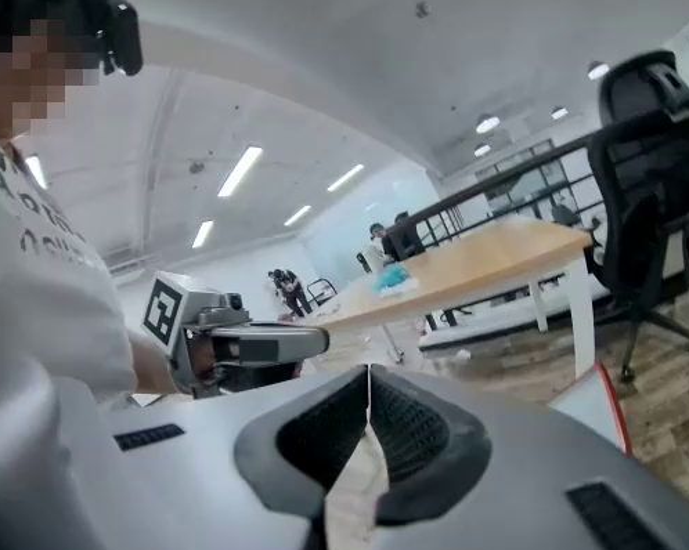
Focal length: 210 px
Prompt: Please tell me the depth of point (x=476, y=369) as seen from the camera.
Response: Somewhere near 3.6ft.

Prompt: Which is the more faraway one, point (x=422, y=87) or point (x=466, y=216)?
Response: Farther: point (x=466, y=216)

Prompt: Distance of point (x=210, y=366) from camera < 0.28ft? (yes/no)
Response: no

Prompt: Assess if point (x=328, y=140) is at a larger distance from the camera than point (x=255, y=145). (yes/no)
Response: yes

